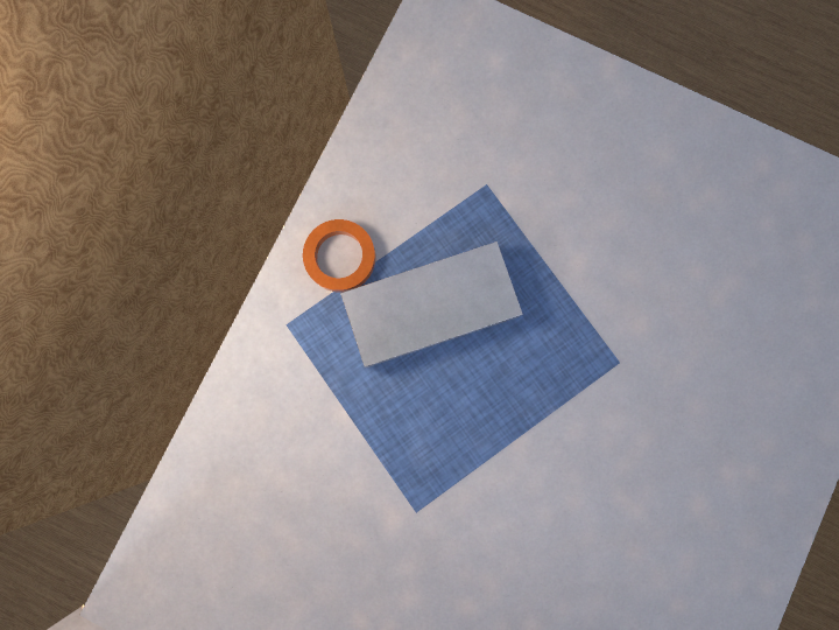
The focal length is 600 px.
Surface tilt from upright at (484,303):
90 deg
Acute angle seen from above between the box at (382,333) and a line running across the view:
18 deg
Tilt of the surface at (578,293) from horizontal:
1 deg
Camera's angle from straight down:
6 deg
